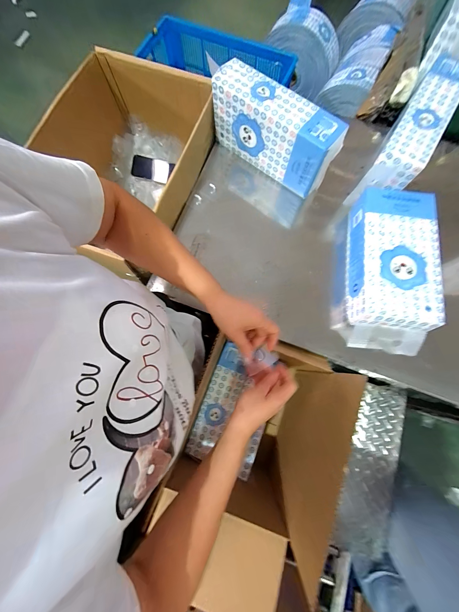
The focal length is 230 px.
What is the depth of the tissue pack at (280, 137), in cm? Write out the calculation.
Opposite edges: (211, 72), (341, 149)
Actual span ≈ 39.7 cm
Apparent span = √((341 − 211)² + (149 − 72)²) = 151 px
Distance = focal length × actual span ÷ apparent span = 230 × 39.7 ÷ 151 = 60.5 cm
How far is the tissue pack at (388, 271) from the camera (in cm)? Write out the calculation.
Opposite edges: (394, 189), (394, 353)
Actual span ≈ 38.6 cm
Apparent span = 353 − 189 = 164 px
Distance = focal length × actual span ÷ apparent span = 230 × 38.6 ÷ 164 = 54.1 cm
